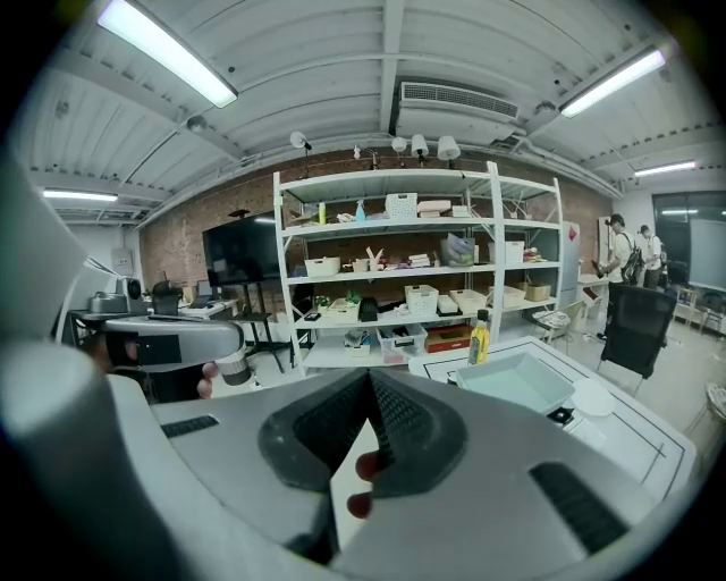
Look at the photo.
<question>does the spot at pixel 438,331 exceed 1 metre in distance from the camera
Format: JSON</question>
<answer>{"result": true}</answer>
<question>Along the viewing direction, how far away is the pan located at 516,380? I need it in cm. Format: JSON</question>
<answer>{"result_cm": 30.1}</answer>
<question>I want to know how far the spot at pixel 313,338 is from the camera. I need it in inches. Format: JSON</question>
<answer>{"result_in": 88.5}</answer>
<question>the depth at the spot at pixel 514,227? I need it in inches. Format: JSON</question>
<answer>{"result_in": 66.2}</answer>
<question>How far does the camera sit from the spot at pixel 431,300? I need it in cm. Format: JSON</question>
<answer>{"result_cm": 149.6}</answer>
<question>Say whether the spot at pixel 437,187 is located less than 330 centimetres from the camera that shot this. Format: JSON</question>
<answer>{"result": true}</answer>
